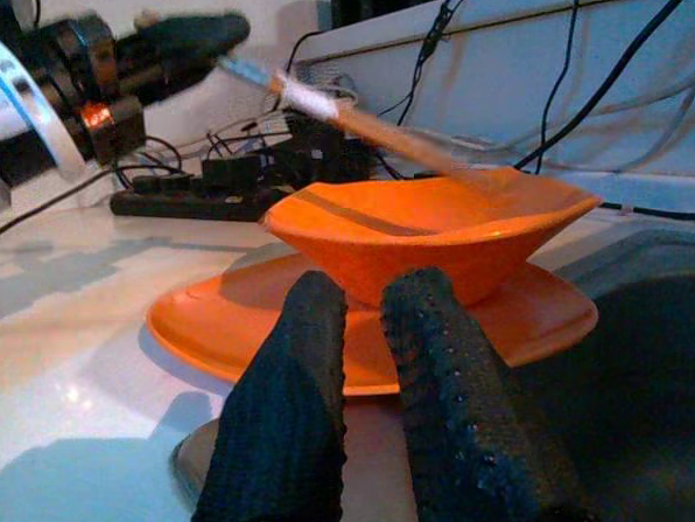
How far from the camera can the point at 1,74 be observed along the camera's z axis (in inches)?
7.54

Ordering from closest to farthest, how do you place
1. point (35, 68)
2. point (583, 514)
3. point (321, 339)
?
point (583, 514)
point (321, 339)
point (35, 68)

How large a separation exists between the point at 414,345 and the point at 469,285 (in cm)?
16.1

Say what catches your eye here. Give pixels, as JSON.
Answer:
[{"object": "thin orange utensil", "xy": [351, 118]}]

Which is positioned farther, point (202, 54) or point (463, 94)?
point (463, 94)

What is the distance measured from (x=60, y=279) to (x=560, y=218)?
393 millimetres

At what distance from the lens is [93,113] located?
0.221 meters

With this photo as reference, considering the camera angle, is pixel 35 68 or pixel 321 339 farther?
pixel 35 68

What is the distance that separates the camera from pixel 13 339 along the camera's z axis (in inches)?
11.52

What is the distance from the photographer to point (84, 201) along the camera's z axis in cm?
68.7

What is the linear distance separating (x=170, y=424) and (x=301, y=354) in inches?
5.98

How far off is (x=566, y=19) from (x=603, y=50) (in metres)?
0.050

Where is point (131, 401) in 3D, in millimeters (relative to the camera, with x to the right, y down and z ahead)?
(-101, 65, 215)

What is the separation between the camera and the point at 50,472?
0.175 meters

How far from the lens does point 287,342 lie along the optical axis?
7.3 centimetres

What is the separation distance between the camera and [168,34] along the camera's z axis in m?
0.241

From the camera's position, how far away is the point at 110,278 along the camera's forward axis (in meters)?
0.387

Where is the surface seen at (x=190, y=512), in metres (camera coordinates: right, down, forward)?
(-0.052, 0.082, 0.152)
